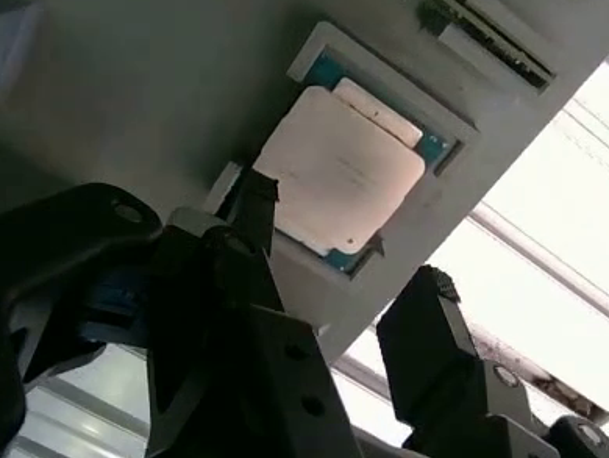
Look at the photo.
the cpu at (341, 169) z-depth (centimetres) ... 18.2
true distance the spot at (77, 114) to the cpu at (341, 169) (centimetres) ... 8.3
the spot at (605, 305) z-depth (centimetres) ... 22.7
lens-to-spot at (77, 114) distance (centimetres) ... 19.2
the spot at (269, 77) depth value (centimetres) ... 18.5
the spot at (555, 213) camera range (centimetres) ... 21.0
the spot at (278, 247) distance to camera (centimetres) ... 19.8
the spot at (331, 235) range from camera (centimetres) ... 19.2
